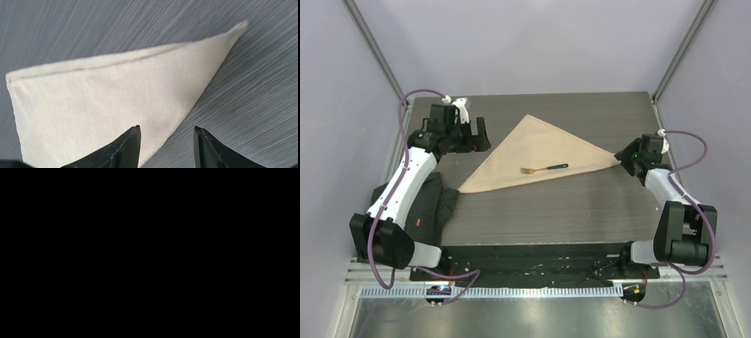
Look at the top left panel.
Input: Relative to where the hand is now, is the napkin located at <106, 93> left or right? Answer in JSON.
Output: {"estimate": "left"}
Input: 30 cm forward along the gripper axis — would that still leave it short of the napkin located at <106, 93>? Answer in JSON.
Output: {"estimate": false}
